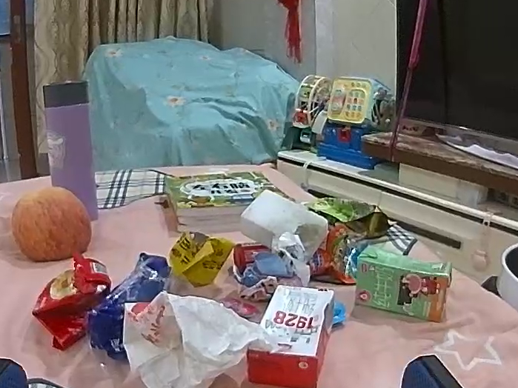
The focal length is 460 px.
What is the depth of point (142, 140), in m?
1.920
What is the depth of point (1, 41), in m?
3.379
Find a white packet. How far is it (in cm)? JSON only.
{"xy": [181, 343], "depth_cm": 25.1}
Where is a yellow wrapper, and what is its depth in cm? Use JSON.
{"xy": [197, 255], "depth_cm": 41.6}
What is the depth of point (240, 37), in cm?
253.0
